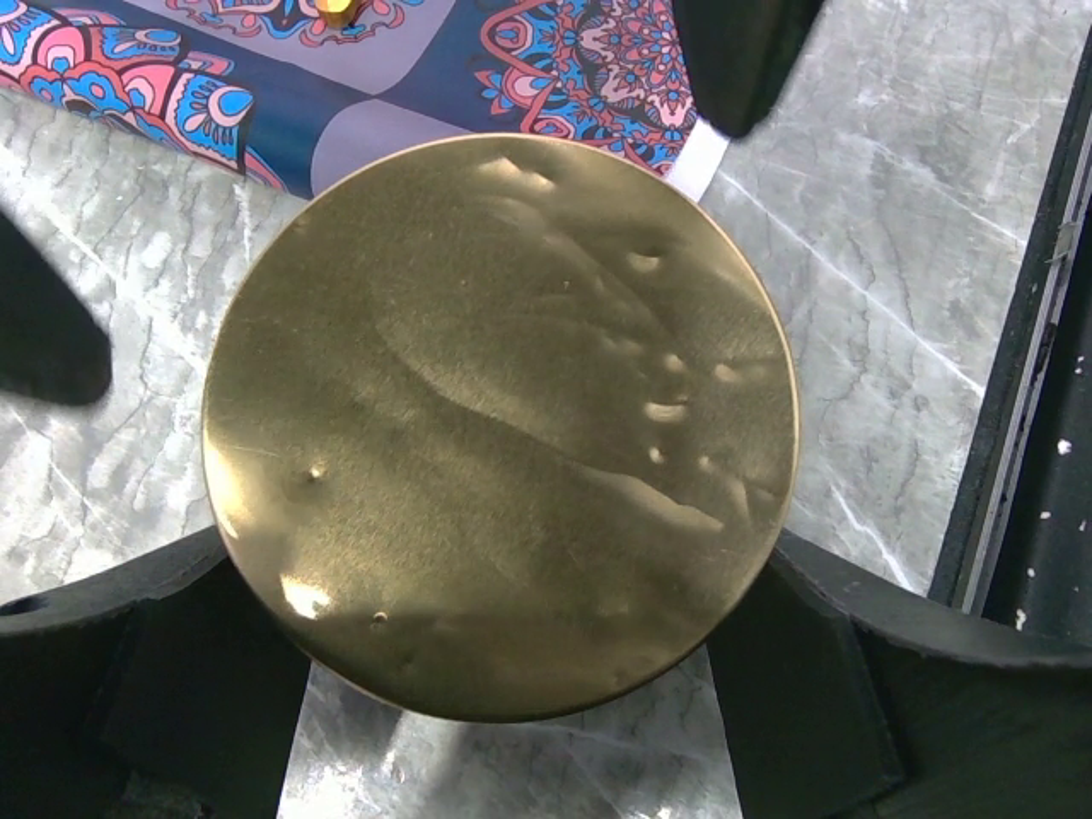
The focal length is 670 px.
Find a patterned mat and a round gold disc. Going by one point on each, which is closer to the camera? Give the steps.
Patterned mat: pixel (427, 69), depth ~ 17.7 cm
Round gold disc: pixel (500, 427), depth ~ 8.7 cm
Depths: 8.7 < 17.7
Closer to the camera: round gold disc
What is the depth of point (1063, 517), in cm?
15.0
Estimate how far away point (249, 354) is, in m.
0.089
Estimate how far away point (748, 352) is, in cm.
9.0
